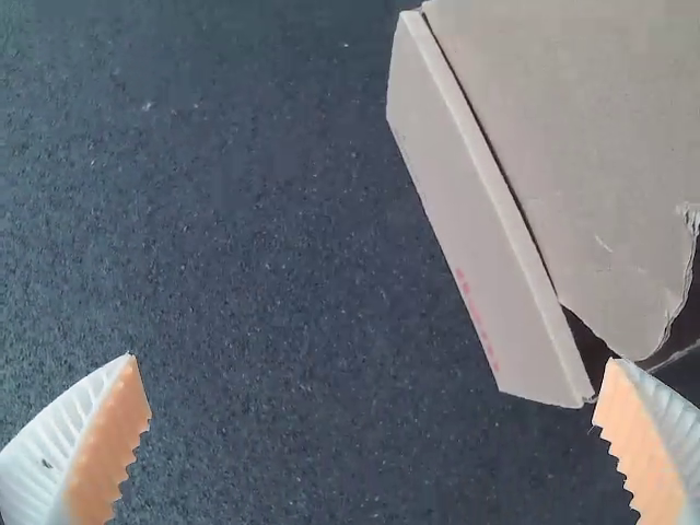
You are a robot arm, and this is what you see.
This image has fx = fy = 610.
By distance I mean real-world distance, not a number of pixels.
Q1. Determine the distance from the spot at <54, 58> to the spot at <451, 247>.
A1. About 22.3 centimetres

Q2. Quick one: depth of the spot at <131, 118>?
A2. About 24.8 centimetres

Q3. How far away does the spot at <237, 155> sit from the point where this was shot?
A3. About 24.9 centimetres

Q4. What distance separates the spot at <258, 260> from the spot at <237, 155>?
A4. About 4.7 centimetres

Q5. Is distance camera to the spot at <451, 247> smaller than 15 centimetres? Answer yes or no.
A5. No

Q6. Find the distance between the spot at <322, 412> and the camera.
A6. About 23.5 centimetres

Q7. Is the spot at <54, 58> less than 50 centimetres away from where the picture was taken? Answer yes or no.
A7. Yes

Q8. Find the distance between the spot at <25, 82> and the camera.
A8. About 24.8 centimetres

